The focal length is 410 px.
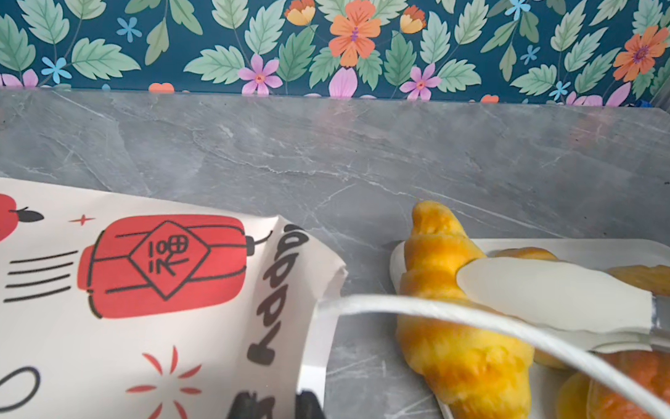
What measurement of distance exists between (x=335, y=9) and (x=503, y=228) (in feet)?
1.026

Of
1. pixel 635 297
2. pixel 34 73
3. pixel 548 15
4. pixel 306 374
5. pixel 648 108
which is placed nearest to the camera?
pixel 306 374

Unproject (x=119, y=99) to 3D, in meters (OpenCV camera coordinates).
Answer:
(-0.252, -0.119, 0.443)

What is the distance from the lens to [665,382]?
248 mm

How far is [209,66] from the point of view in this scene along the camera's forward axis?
508mm

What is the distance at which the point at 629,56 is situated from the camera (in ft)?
2.352

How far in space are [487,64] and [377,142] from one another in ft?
0.854

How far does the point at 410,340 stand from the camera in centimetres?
26.9

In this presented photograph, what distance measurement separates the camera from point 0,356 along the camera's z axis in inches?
4.23

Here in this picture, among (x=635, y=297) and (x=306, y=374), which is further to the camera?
(x=635, y=297)

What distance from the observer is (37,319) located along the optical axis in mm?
117

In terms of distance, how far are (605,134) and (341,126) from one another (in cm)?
39.8

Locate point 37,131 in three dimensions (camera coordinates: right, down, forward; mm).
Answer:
(-301, -74, 374)

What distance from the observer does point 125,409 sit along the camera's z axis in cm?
10.0

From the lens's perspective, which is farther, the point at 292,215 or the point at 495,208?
the point at 495,208

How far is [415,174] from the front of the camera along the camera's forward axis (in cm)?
46.9

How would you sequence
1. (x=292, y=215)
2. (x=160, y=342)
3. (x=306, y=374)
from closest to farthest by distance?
(x=306, y=374) < (x=160, y=342) < (x=292, y=215)

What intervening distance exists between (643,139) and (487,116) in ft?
0.778

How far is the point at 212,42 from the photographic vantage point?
0.491 m

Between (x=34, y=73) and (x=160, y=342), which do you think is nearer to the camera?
(x=160, y=342)

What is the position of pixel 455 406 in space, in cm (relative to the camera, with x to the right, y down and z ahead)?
(6.6, 10.4, 25.5)

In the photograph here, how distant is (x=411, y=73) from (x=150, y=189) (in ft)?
1.349

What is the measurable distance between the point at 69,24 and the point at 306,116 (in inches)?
11.53
